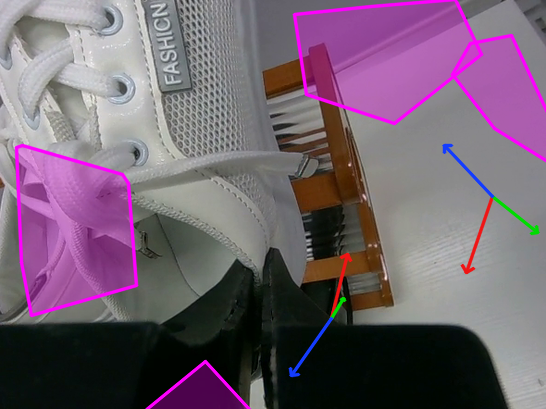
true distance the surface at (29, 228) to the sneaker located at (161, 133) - 14.4 cm
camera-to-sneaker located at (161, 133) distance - 12.0 cm
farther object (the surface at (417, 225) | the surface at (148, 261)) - The surface at (417, 225)
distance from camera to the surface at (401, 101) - 51.9 cm
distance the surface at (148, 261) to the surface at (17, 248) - 10.2 cm
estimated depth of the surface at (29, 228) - 21.1 cm
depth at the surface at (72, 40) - 12.0 cm
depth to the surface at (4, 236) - 20.5 cm
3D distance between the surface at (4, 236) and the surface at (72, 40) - 14.1 cm
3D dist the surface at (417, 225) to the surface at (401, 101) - 17.9 cm
